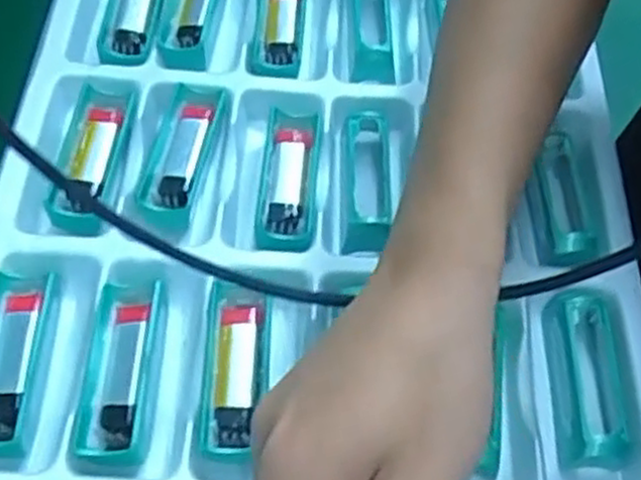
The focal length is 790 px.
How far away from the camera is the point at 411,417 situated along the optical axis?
9.56 inches

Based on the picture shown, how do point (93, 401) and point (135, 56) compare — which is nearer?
point (93, 401)

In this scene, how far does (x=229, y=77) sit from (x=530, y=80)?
0.604 feet

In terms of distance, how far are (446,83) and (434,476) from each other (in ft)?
0.543

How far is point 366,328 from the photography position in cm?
26.9

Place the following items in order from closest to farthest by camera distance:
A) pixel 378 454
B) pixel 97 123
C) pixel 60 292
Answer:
pixel 378 454 < pixel 60 292 < pixel 97 123

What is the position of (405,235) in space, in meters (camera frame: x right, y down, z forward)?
(0.031, -0.002, 0.286)

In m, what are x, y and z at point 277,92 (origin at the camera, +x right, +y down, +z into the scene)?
(-0.024, -0.081, 0.432)

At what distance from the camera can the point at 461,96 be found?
1.054 feet

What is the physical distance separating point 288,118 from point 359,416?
21.3cm

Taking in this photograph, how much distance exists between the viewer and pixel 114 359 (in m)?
0.350

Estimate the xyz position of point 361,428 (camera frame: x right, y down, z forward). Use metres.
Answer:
(0.013, 0.058, 0.242)

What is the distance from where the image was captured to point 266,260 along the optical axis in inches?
14.93

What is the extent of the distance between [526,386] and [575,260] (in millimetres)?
70

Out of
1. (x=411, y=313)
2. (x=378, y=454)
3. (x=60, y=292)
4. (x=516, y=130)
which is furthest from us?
(x=60, y=292)

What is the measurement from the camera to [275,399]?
0.851 feet

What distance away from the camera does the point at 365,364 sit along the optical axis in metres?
0.257

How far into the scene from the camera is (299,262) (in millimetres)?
380

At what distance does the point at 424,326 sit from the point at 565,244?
155 millimetres

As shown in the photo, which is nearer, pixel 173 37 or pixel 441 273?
pixel 441 273

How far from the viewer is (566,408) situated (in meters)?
0.356

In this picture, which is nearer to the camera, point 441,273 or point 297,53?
point 441,273
